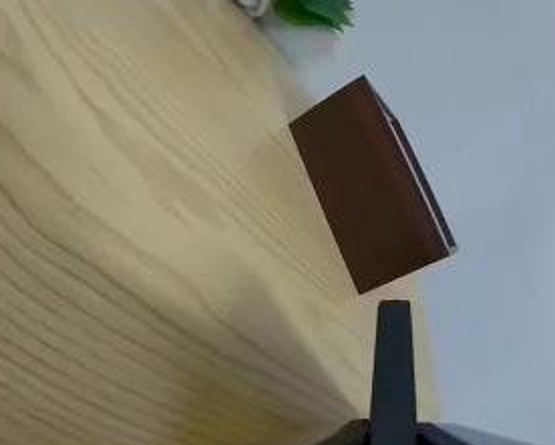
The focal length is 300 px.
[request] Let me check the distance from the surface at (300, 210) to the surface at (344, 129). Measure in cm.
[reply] 9.8 centimetres or so.
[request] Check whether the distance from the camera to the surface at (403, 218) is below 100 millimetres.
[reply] no
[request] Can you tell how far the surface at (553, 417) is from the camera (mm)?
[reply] Approximately 1010 millimetres.
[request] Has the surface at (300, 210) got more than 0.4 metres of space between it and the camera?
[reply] no
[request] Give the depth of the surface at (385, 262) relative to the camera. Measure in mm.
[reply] Approximately 277 millimetres.
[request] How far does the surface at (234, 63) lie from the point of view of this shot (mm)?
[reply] 321 millimetres from the camera.
